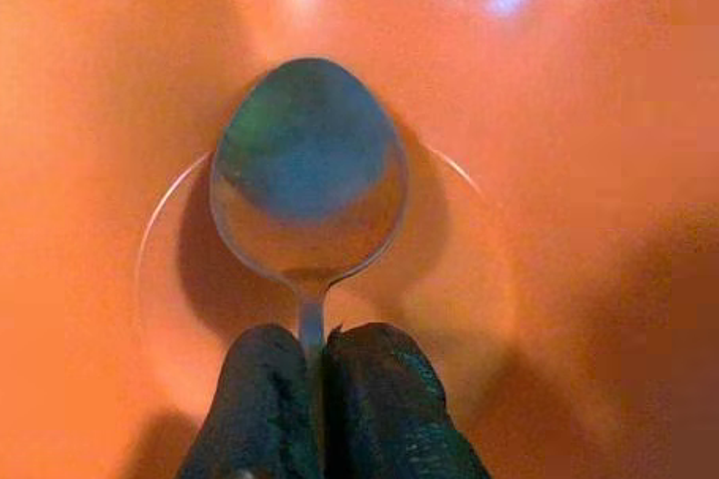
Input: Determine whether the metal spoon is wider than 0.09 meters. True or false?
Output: False.
